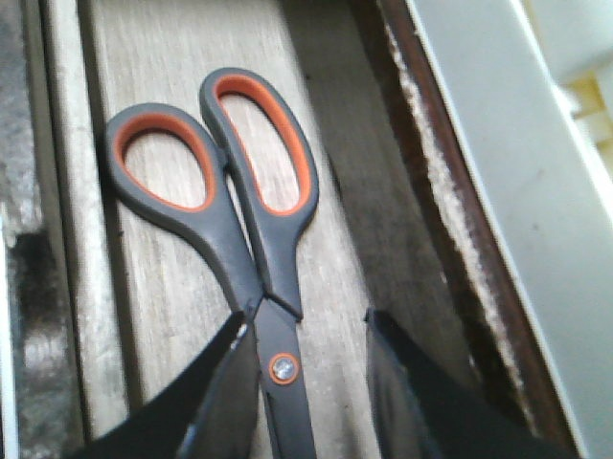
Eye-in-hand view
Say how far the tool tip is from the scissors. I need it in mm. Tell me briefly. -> It measures 51 mm.
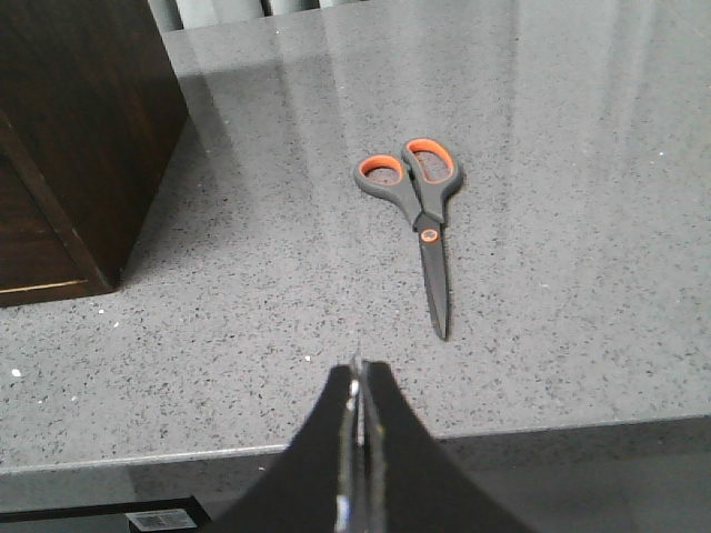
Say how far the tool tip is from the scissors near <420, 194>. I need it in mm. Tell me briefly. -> It measures 287 mm.
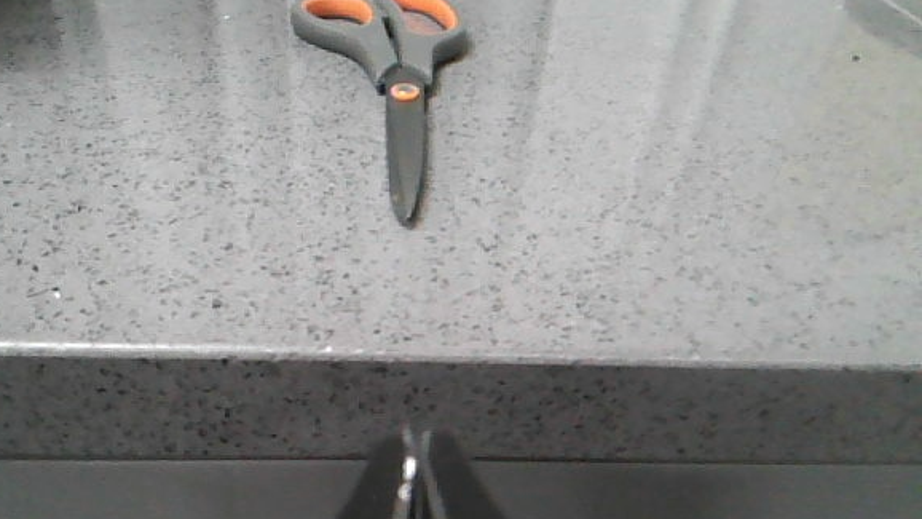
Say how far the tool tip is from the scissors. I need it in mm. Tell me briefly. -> It measures 260 mm.
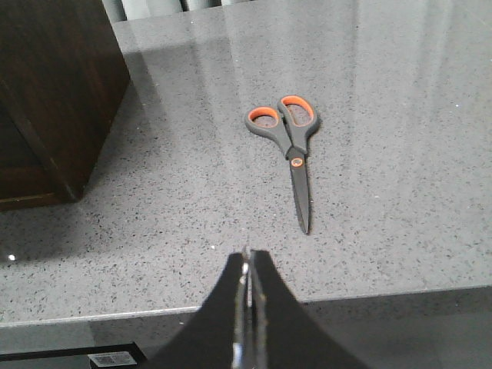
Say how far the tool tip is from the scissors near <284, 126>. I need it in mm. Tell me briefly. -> It measures 304 mm.
